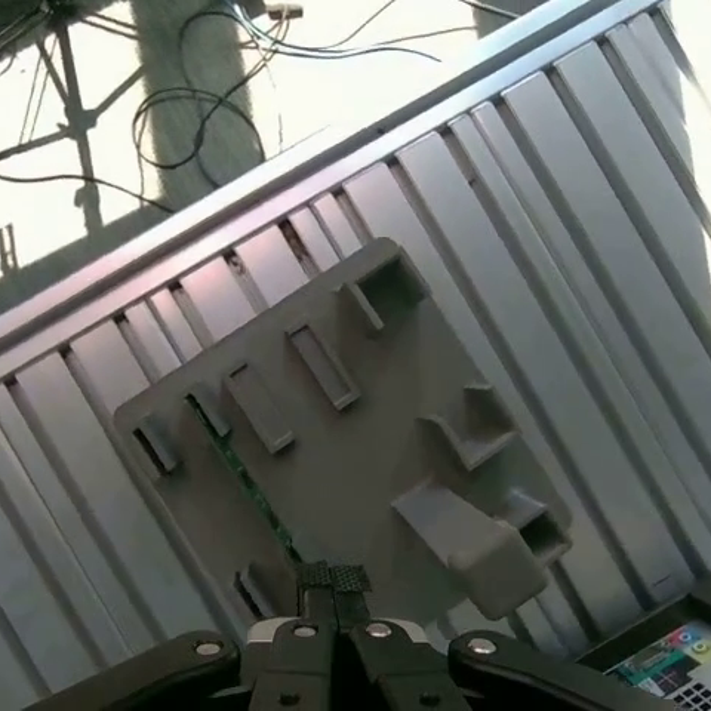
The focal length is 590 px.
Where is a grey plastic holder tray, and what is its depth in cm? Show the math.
Pixel: (348, 400)
Edges: (249, 324), (439, 614)
Apparent size = √((439 − 249)² + (614 − 324)²) = 347 px
Physical size ≈ 21.5 cm
Depth = focal length × physical size ÷ apparent size = 590 × 21.5 ÷ 347 = 36.6 cm
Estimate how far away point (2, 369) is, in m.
0.364
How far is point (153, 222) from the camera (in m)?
1.202
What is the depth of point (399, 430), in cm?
36.0
